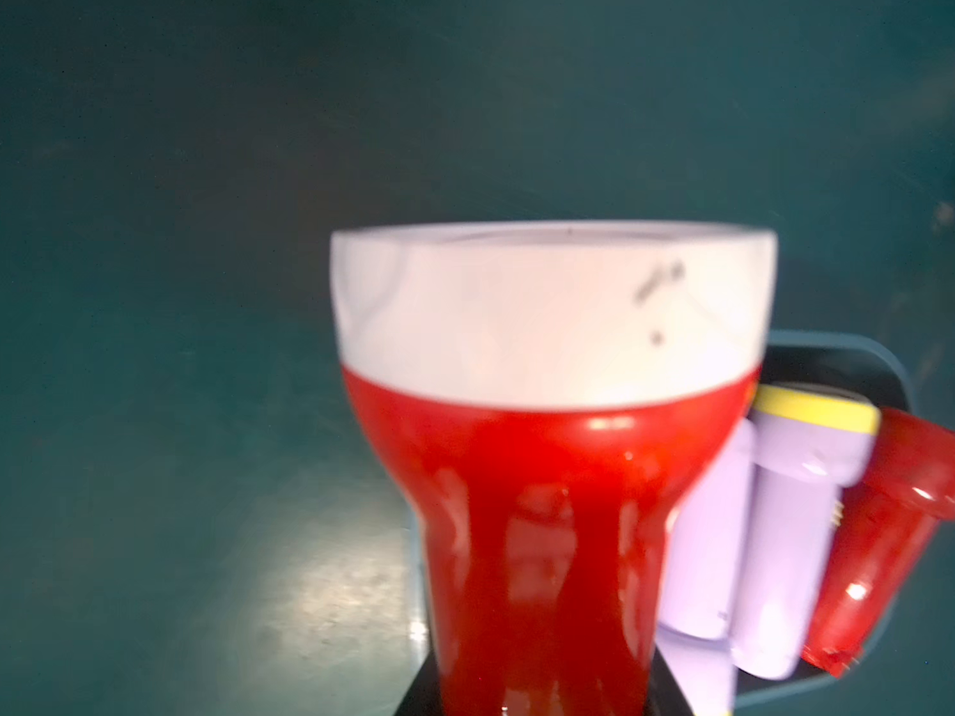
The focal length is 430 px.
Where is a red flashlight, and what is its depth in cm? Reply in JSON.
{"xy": [929, 476], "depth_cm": 17.7}
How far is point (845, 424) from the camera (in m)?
0.174
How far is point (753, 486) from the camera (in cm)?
18.7
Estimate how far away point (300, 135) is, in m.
0.186
